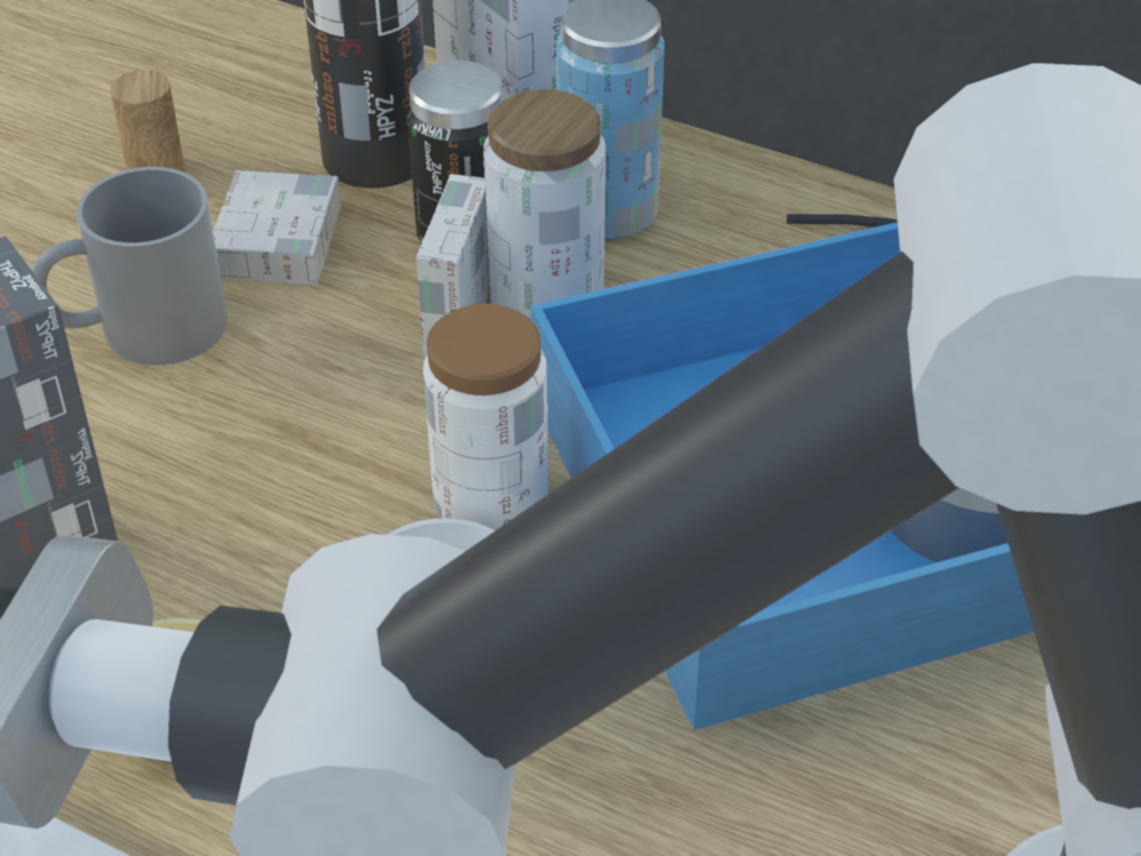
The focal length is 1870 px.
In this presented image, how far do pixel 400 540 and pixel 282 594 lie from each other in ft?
1.148

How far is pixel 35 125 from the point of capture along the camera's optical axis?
1338 mm

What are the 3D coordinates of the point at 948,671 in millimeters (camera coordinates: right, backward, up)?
(198, -984, -128)

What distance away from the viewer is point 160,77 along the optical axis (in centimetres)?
125.3

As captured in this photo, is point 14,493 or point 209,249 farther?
point 209,249

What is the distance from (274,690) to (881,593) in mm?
374

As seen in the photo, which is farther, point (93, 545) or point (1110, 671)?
point (93, 545)

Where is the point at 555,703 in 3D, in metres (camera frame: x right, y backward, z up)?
(-0.005, -0.631, -0.093)

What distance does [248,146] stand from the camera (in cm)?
131.9

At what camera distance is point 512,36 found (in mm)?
1218

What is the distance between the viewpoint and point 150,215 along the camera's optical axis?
1167mm

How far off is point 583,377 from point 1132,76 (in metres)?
0.568

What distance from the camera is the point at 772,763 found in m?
0.942

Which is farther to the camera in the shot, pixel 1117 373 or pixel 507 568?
pixel 507 568

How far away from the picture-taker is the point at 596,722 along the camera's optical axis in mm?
961

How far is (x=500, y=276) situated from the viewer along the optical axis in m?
1.153

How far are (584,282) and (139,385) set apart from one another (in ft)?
0.915
